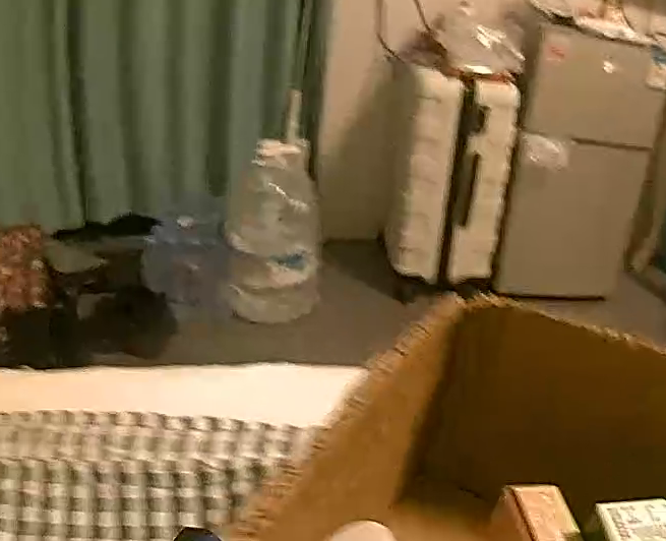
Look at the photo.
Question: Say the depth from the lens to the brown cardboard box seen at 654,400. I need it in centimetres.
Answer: Approximately 30 cm.

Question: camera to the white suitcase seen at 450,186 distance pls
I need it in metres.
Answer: Maybe 1.64 m.

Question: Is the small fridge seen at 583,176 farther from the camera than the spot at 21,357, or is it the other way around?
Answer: The small fridge seen at 583,176 lies farther out.

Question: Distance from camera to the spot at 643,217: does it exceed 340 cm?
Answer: No

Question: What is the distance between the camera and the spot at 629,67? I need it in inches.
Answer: The spot at 629,67 sits about 60 in away.

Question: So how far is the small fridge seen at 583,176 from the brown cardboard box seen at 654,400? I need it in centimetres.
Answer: Best guess: 147 cm.

